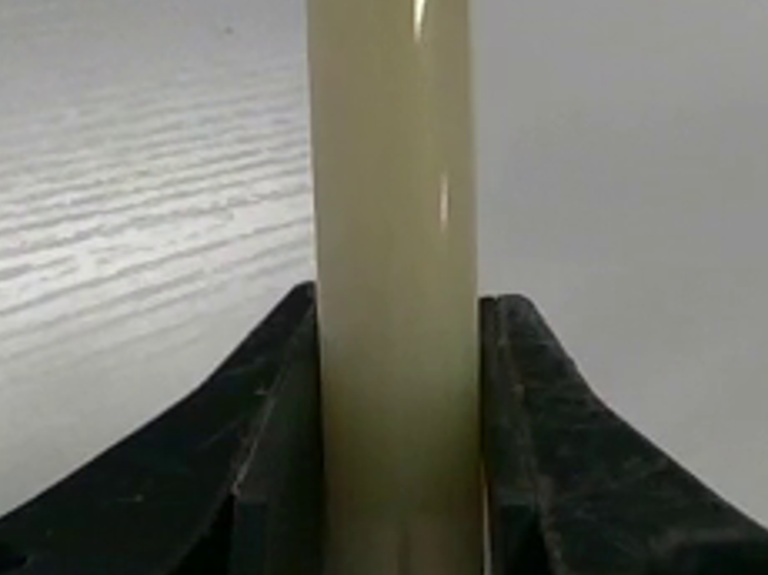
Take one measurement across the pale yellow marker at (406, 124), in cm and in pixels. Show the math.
Physical size ≈ 1.3 cm
Opposite edges: (311, 128), (471, 122)
Apparent size = √((471 − 311)² + (128 − 122)²) = 160 px
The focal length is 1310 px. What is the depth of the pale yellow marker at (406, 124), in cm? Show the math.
Distance = focal length × physical size ÷ apparent size = 1310 × 1.3 ÷ 160 = 10.6 cm
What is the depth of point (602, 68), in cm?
36.3
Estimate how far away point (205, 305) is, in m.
0.278
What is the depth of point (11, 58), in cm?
28.0
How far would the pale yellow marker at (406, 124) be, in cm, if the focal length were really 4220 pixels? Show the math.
Distance = focal length × physical size ÷ apparent size = 4220 × 1.3 ÷ 160 = 34.3 cm
